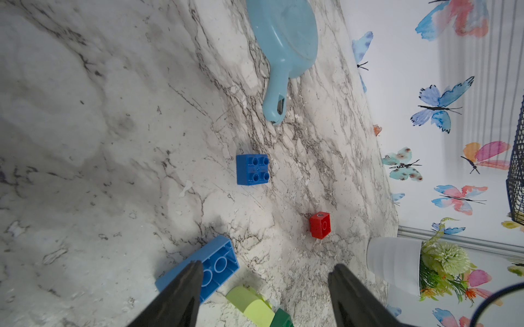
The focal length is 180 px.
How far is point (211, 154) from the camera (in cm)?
18.6
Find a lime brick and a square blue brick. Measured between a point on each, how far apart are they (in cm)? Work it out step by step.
Lime brick: pixel (249, 303), depth ≈ 18.0 cm
Square blue brick: pixel (252, 169), depth ≈ 19.9 cm
Difference across the image ≈ 12.2 cm
Depth difference = 19.9 − 18.0 = 1.9 cm
Total distance = √(difference across the image² + depth difference²) = √(12.2² + 1.9²) = 12.3 cm
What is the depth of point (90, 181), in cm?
12.4
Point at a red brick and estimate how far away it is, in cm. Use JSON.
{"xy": [319, 225], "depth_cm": 29.2}
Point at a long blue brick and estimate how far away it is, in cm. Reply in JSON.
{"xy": [215, 263], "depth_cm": 16.3}
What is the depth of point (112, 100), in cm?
13.2
